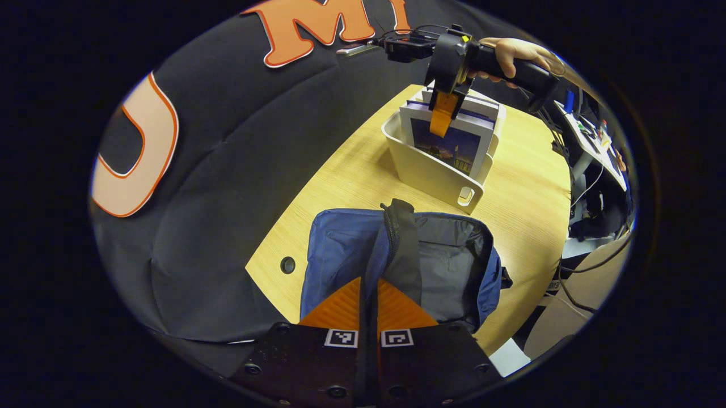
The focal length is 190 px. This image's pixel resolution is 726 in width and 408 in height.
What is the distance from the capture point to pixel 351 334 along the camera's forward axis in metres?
0.06

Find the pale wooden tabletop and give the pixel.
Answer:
(527, 192)

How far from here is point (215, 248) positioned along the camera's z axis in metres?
0.36

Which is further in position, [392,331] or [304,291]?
[304,291]

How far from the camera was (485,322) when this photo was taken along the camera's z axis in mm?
263

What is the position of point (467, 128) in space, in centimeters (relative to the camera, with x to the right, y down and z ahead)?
(16.3, -13.9, 21.8)

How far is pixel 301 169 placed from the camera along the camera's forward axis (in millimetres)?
508

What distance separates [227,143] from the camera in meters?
0.26

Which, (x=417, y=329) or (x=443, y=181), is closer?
(x=417, y=329)

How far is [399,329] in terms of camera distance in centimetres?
7.1

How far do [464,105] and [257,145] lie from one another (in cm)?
43.9

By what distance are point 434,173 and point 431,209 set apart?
0.12 meters

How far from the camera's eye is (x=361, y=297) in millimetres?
108

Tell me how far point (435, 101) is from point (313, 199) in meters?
0.46

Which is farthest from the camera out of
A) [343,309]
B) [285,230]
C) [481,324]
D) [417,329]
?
[285,230]

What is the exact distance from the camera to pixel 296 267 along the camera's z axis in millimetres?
470

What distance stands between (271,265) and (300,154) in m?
0.39

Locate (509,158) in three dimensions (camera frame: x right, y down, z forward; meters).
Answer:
(0.463, -0.175, 0.407)
